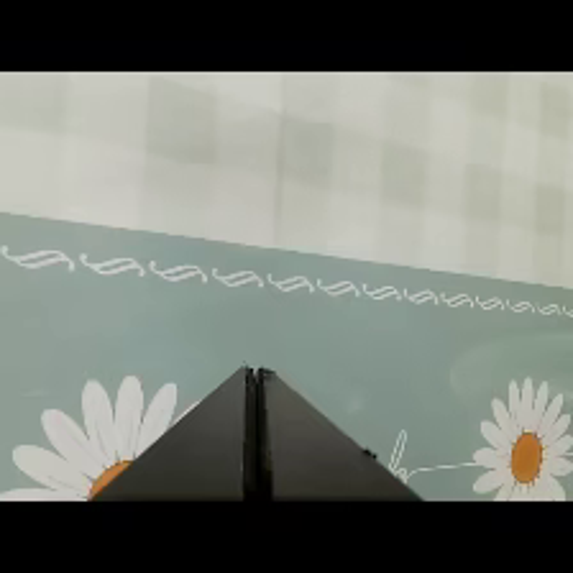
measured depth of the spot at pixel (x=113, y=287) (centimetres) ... 30
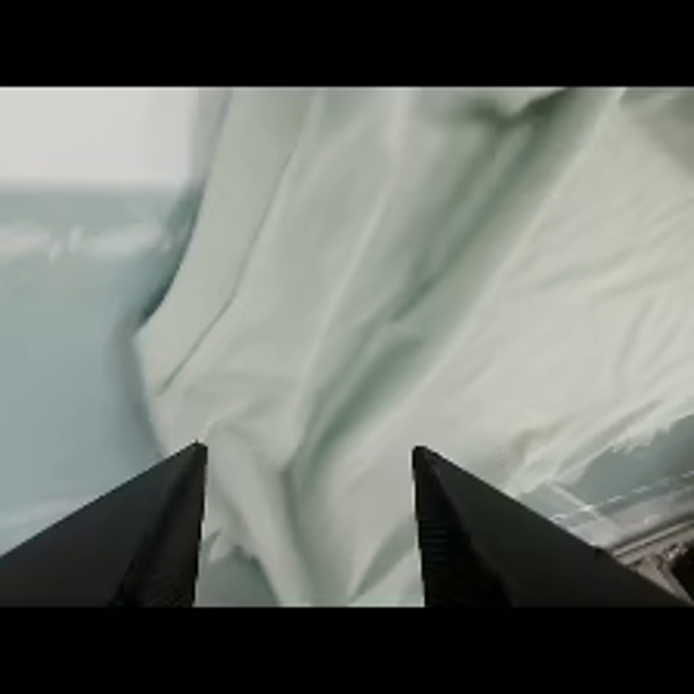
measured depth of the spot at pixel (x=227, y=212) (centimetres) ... 24
